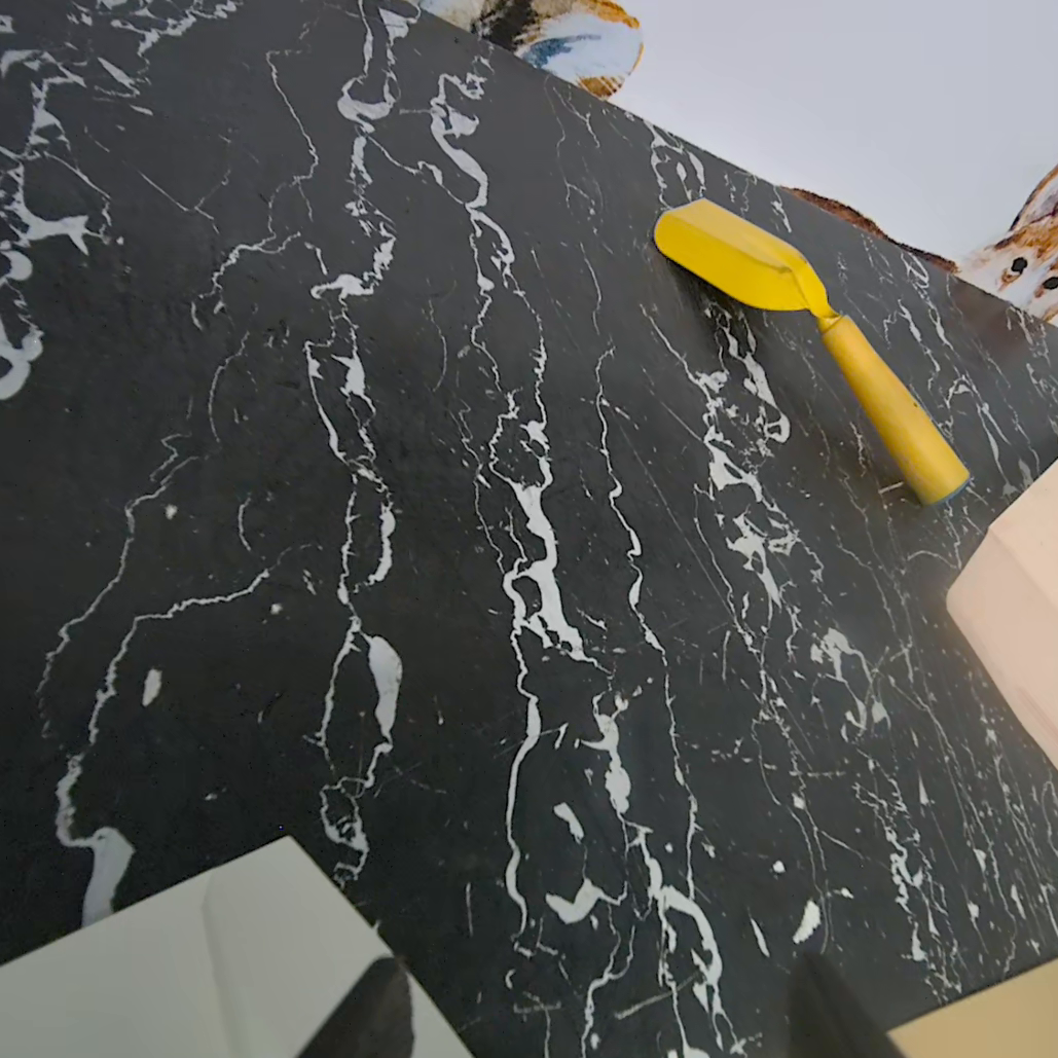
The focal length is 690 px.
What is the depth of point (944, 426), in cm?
41.4
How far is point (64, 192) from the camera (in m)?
0.207
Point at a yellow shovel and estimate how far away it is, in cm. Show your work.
Position in the image: (703, 238)
Opposite edges: (683, 207), (968, 480)
Apparent size = √((968 - 683)² + (480 - 207)²) = 395 px
Actual size ≈ 19.4 cm
Distance from the camera = focal length × actual size / apparent size = 690 × 19.4 / 395 = 33.9 cm
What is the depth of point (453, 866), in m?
0.175
